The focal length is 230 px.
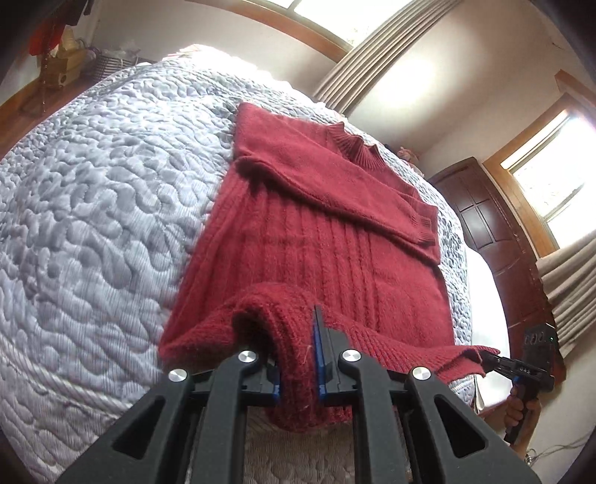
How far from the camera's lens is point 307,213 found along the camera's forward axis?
28.9 cm

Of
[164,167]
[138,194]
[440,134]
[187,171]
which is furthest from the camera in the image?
[440,134]

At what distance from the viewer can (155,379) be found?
0.397 ft

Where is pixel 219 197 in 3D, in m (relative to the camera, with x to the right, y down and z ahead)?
(-0.076, -0.055, 0.211)

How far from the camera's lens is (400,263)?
0.363m

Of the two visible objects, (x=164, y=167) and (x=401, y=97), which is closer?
(x=164, y=167)

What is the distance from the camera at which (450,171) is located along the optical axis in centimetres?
152.2

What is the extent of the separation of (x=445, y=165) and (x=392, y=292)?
2.033 metres

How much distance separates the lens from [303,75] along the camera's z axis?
1417 millimetres

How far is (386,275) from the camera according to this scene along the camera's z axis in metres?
0.319

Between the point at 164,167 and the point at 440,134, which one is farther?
the point at 440,134

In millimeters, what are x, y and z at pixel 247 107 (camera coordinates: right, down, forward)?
(-81, -238, 312)

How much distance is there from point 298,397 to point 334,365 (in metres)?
0.026

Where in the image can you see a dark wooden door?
(495,231)

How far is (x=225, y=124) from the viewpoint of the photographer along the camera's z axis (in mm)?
297

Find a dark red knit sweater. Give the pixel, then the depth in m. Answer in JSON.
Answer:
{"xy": [316, 238], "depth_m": 0.272}

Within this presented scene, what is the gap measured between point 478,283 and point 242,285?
848 mm

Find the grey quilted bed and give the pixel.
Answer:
(93, 223)

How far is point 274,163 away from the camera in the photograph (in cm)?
29.1

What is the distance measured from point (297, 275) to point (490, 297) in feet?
2.925
